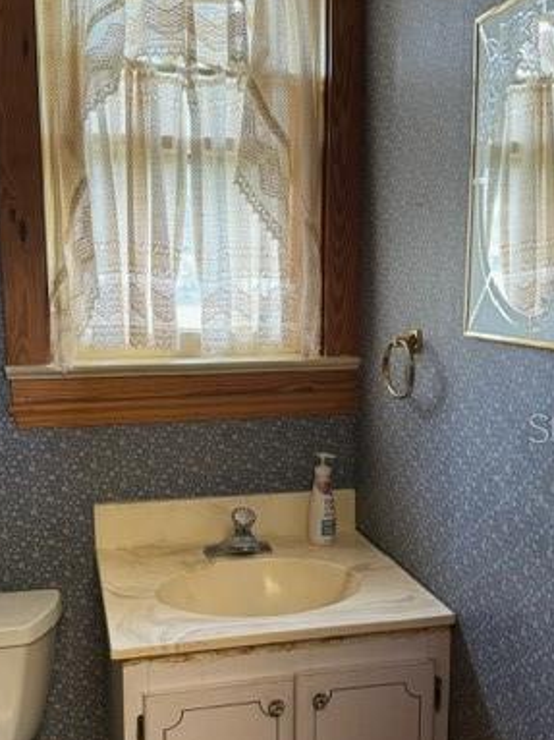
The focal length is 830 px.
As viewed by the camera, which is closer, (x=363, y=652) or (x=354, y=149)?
(x=363, y=652)

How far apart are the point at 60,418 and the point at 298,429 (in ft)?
2.02

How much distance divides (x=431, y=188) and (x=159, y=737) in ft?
4.05

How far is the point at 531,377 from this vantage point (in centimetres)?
140

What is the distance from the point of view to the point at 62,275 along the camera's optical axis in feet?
6.40

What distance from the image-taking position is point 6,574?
2.01 meters

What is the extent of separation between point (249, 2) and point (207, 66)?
18 centimetres

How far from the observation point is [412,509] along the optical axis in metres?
1.88

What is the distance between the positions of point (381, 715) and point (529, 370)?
77 centimetres

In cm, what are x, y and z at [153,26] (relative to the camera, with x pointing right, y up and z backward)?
(-29, 79, -195)

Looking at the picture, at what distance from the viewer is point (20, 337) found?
1960 mm

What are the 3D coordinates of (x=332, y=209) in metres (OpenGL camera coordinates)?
(0.14, 0.40, -2.13)

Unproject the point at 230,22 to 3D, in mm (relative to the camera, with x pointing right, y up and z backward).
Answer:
(-111, 813, -1999)

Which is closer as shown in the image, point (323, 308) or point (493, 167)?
point (493, 167)

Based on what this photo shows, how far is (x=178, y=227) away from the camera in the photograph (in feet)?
6.55

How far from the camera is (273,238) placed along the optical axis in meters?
2.07

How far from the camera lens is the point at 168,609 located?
1.68 meters

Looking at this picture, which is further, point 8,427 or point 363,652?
point 8,427

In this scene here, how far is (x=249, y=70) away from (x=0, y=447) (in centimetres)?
108

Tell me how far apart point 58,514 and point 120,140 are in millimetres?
919

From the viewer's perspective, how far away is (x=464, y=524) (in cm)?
163
